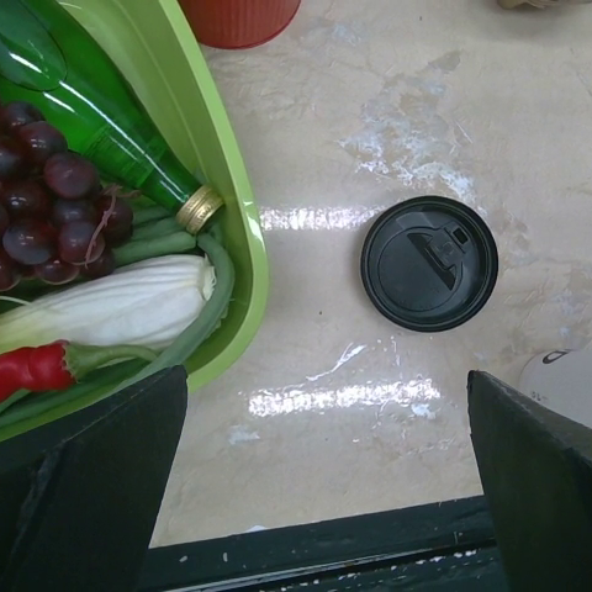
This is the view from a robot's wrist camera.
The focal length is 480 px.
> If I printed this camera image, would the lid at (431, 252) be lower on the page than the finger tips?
no
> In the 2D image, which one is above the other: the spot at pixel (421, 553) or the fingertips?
the fingertips
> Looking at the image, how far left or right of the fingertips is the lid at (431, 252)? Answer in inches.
2.5 inches to the right
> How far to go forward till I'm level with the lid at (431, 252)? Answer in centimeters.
roughly 16.8 centimeters
